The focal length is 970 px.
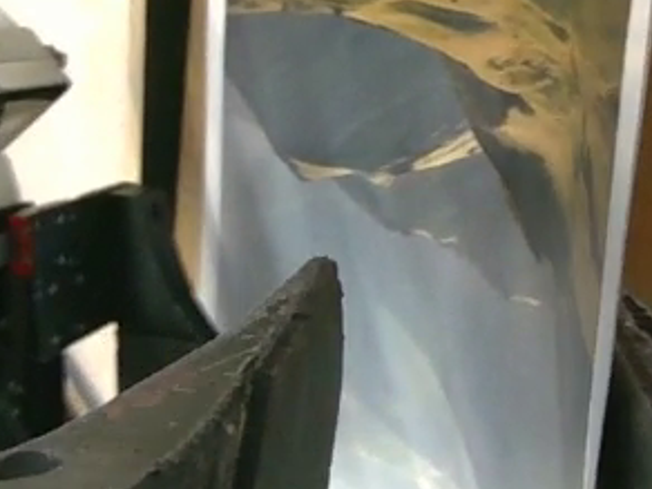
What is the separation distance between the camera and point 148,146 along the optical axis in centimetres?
39.9

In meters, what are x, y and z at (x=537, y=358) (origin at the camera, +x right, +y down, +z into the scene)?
(0.052, 0.028, 0.236)

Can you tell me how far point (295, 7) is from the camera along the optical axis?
0.976 ft

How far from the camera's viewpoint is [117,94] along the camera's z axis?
452mm

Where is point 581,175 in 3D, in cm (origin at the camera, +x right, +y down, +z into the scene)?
(5.7, -1.5, 21.0)

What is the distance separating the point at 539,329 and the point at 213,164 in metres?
0.175

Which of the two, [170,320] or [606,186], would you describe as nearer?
[606,186]

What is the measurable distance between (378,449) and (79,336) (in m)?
0.114

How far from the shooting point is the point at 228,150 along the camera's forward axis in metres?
0.359

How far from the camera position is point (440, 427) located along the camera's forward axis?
0.279 meters

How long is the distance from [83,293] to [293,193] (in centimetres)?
8.5

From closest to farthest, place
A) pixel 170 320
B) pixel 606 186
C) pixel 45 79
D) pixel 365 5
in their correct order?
pixel 606 186 < pixel 365 5 < pixel 45 79 < pixel 170 320

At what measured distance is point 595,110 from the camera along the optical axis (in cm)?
20.1

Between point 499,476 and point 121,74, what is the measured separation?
26.5cm

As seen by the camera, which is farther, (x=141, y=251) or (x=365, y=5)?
(x=141, y=251)

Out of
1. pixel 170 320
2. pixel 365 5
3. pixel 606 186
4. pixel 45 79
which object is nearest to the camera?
pixel 606 186

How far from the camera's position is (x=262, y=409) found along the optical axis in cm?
9.3

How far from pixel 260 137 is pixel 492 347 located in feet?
0.413

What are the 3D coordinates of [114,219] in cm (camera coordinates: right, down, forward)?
(-7.4, -1.0, 36.3)

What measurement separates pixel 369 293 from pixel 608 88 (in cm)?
12.0

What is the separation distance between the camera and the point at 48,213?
33.5cm

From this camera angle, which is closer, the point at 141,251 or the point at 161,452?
the point at 161,452

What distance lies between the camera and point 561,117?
211 millimetres
